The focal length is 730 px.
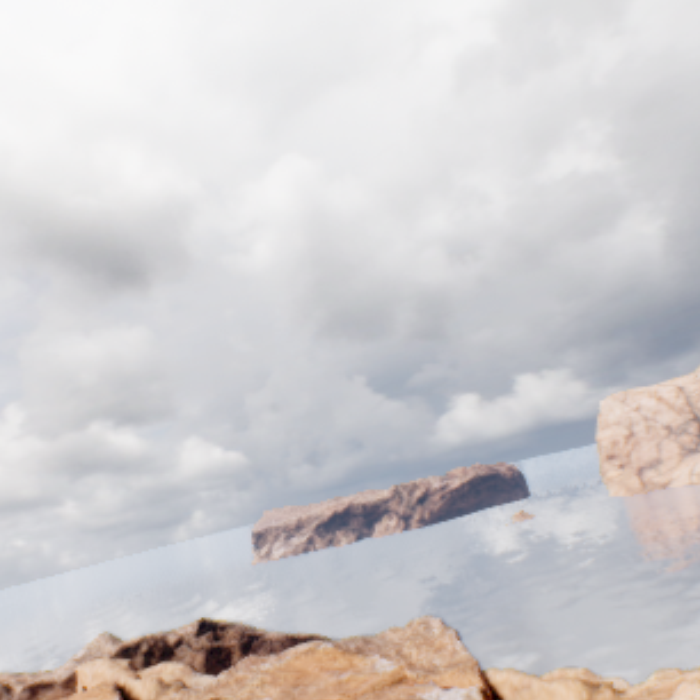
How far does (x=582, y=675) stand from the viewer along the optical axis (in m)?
66.9

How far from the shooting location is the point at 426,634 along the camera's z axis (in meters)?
78.1

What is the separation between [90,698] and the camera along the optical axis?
7386cm

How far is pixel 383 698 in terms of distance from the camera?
145ft

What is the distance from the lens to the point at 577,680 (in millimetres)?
63678

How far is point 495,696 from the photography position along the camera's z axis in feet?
218
